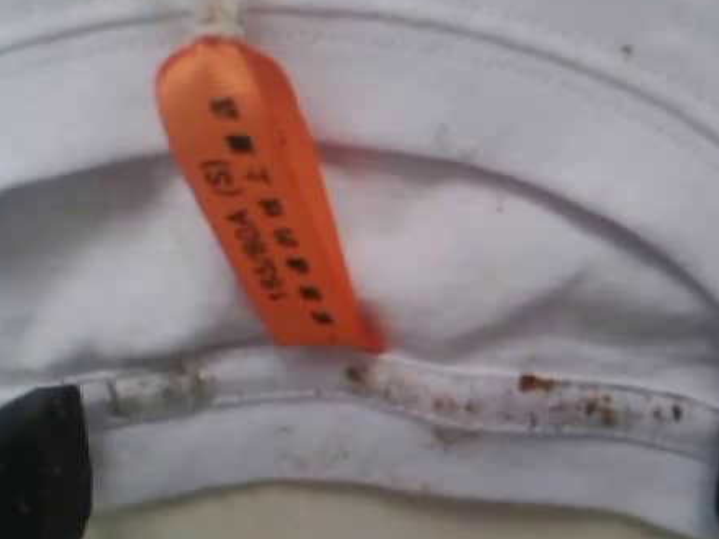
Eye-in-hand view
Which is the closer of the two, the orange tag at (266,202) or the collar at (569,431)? the orange tag
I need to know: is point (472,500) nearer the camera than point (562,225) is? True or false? false
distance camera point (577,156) 0.116 meters
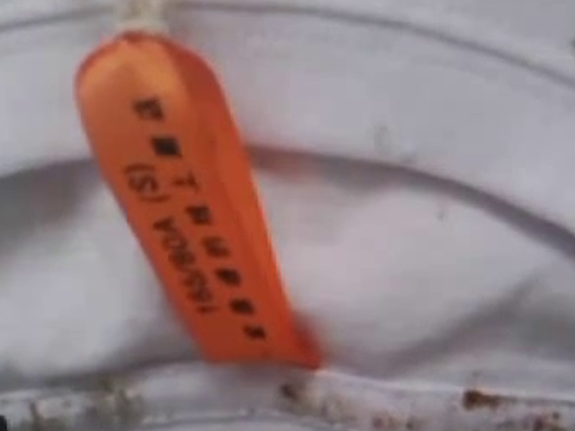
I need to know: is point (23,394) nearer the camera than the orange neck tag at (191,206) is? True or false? false
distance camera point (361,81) 0.115 meters
